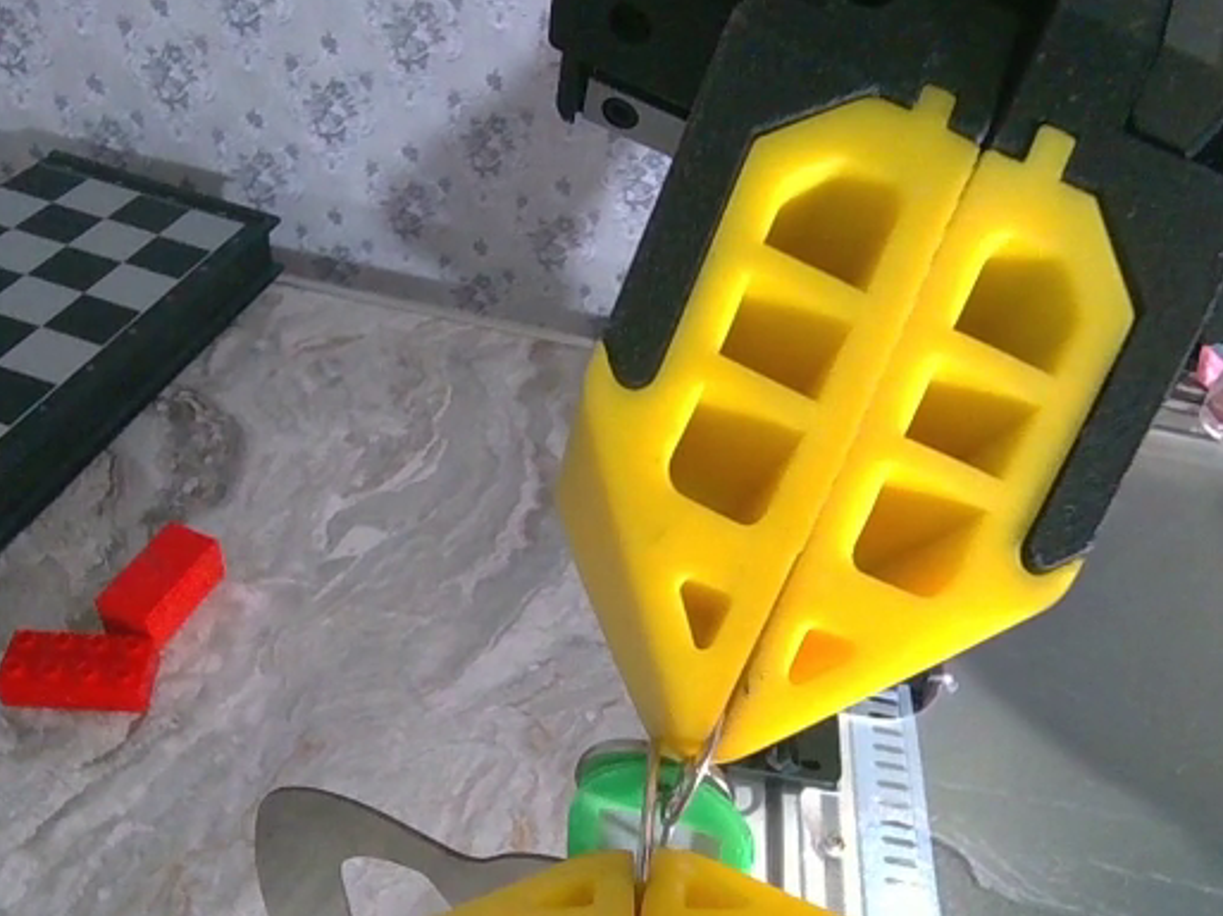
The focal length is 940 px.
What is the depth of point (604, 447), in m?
0.086
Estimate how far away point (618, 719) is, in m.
0.497
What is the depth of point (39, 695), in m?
0.433
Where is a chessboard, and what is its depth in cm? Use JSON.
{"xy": [13, 332], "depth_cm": 54.4}
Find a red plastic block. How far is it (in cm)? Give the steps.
Location: (48, 671)
Edge pixels: (74, 710), (78, 636)
Apparent span = √((78 − 74)² + (710 − 636)²) = 74 px
Actual span ≈ 3.5 cm
Depth = focal length × actual span / apparent span = 940 × 3.5 / 74 = 44.5 cm
